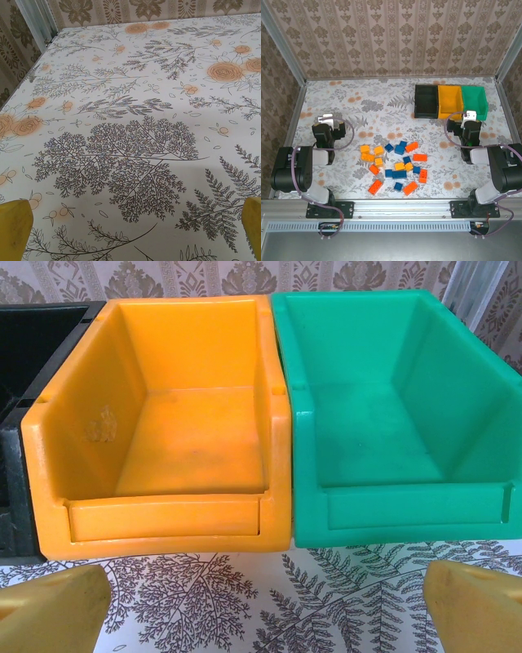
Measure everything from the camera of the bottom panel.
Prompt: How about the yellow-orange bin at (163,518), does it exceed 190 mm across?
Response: No

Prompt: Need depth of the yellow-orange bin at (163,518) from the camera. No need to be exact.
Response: 15 cm

